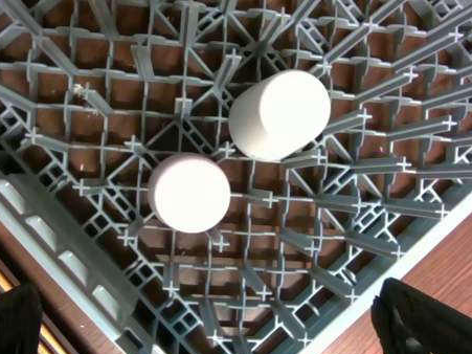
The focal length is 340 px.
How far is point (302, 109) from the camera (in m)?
0.259
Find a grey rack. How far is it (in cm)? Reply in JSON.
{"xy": [439, 97], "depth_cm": 35.3}
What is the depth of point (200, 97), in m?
0.343
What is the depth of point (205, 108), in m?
0.349
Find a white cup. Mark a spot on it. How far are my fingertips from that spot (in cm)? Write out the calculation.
Where the fingertips would meet: at (201, 311), depth ~ 9.5 cm
White cup: at (281, 110), depth ~ 25.8 cm
Forward = object depth - fingertip depth = 25.8 - 9.5 = 16.3 cm
Right of the fingertips ~ 6.0 cm
Down from the fingertips ~ -9.3 cm
Distance = sqrt(forward**2 + right**2 + down**2) = sqrt(16.3**2 + 6.0**2 + (-9.3)**2) = 19.7 cm
